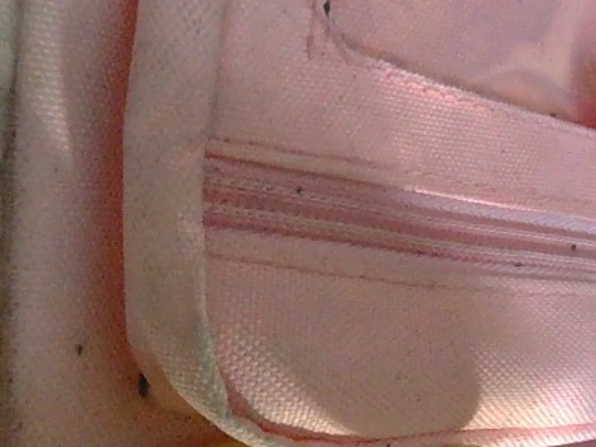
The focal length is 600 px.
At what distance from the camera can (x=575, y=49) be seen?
0.126 meters

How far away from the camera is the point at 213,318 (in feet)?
0.264

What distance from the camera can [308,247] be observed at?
0.299 ft

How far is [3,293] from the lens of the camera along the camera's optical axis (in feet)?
0.261

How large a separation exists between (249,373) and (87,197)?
33 mm

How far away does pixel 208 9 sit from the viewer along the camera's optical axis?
3.46 inches

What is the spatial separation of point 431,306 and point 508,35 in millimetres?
59

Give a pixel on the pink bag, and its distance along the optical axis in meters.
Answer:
[432,343], 0.096 meters

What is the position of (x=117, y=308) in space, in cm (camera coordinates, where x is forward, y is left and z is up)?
(8.6, 2.5, -1.2)

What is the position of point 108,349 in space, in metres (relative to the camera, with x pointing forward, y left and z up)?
(0.085, 0.026, -0.018)

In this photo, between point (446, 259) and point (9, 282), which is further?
point (446, 259)

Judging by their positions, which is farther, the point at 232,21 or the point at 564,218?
the point at 564,218

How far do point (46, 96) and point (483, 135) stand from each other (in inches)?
2.74

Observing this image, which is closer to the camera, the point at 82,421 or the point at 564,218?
the point at 82,421

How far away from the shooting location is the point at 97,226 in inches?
3.37

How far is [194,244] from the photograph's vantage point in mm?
81

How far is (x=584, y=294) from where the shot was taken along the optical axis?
10.9 cm
